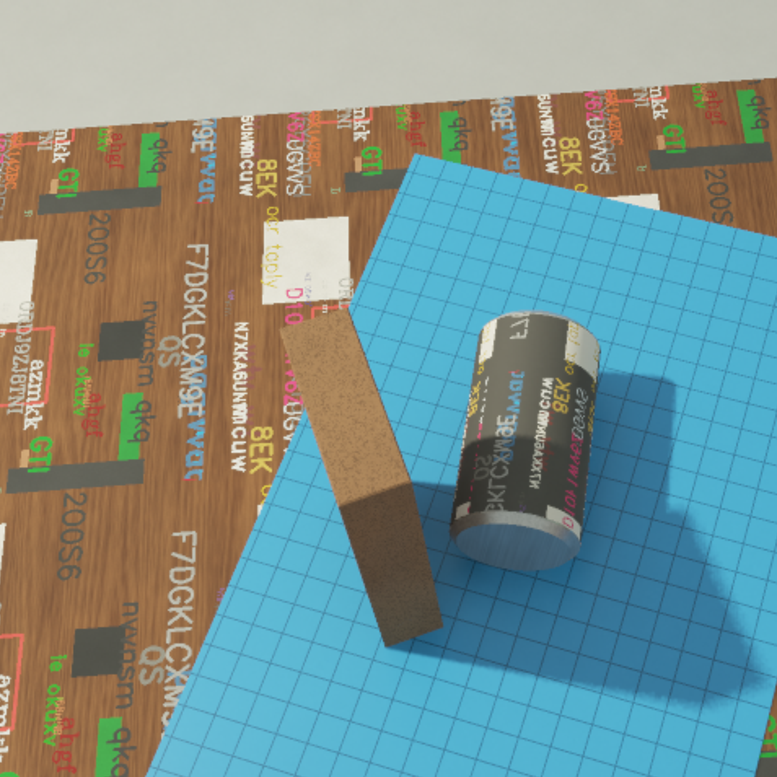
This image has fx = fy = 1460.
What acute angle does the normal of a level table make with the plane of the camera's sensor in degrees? 60°
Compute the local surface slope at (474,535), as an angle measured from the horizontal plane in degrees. 89°
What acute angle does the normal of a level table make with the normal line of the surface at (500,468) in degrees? 15°
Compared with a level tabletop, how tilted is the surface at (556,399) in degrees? 26°
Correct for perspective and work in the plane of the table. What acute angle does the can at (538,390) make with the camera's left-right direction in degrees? 81°
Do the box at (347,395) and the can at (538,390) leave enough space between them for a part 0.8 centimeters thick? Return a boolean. True
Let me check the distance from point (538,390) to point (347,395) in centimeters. 14.5 centimeters
